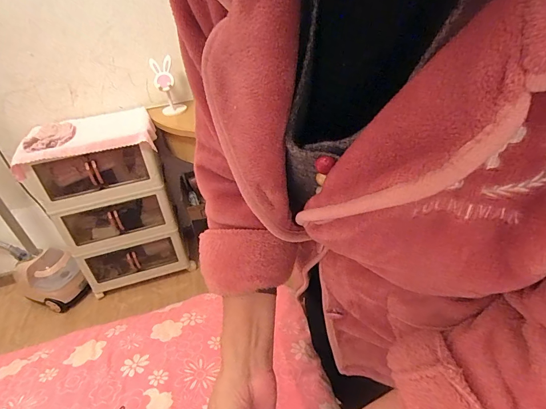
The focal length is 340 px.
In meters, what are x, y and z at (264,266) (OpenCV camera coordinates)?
(-0.010, 0.066, 0.358)

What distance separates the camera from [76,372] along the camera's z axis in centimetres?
66.8

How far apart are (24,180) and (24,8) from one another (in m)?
0.531

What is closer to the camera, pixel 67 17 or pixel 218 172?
pixel 218 172

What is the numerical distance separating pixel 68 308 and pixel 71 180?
1.893 feet

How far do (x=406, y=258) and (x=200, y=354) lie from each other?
568 mm

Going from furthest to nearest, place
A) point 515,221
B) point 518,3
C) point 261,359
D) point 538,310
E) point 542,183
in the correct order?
point 261,359 > point 538,310 > point 515,221 > point 542,183 > point 518,3

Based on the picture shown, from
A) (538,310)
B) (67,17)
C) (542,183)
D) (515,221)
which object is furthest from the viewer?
(67,17)

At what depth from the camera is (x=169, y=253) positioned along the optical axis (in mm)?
1477

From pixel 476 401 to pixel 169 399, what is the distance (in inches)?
21.00

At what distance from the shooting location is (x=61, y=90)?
1192 mm

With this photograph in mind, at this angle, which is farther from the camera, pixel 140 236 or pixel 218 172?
pixel 140 236

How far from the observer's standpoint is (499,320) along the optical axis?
27.7 centimetres

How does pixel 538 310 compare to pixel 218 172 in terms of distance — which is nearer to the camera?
pixel 538 310

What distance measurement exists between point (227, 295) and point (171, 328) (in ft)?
1.475

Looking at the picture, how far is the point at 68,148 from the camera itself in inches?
44.46

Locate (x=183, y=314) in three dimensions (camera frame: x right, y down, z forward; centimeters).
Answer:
(-20.7, 25.5, 78.2)

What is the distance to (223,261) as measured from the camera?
1.182 ft

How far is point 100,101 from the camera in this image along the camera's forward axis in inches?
49.55

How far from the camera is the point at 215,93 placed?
0.225 meters

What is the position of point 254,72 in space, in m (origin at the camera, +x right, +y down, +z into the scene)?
(-0.011, -0.077, 0.198)

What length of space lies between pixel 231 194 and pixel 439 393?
0.836 feet

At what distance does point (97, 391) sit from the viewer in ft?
2.059
